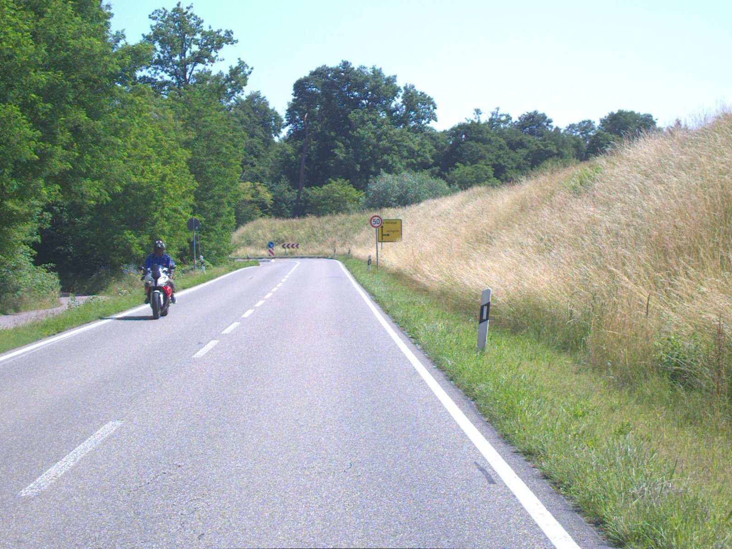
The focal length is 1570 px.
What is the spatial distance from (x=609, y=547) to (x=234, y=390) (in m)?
8.57

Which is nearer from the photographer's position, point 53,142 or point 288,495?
point 288,495

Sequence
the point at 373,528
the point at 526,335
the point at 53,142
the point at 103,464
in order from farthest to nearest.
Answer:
1. the point at 53,142
2. the point at 526,335
3. the point at 103,464
4. the point at 373,528

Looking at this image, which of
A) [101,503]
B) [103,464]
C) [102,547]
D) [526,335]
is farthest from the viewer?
[526,335]

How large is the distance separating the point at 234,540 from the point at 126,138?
4348 centimetres

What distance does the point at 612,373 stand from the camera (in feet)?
58.4

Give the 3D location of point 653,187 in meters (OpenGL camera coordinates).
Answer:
(5.88, 1.77, -32.18)

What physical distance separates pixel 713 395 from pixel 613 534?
620 cm

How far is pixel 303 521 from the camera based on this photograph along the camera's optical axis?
867 cm

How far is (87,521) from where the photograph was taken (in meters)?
8.54

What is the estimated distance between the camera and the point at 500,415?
46.2 ft

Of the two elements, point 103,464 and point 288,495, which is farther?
point 103,464

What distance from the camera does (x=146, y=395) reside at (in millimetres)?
15678

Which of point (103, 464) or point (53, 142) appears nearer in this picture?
point (103, 464)

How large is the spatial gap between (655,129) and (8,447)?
35.1 m

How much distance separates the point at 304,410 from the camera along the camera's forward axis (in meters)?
14.4

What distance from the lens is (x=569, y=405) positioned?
45.8 ft

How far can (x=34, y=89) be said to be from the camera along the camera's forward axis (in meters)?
46.5

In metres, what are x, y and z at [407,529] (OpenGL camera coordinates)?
(0.22, -1.35, -8.39)

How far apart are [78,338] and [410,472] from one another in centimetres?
1528

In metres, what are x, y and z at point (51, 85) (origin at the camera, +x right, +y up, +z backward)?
(-9.58, 5.72, -47.60)

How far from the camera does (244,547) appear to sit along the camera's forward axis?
782 centimetres

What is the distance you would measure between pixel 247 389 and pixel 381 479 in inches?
251
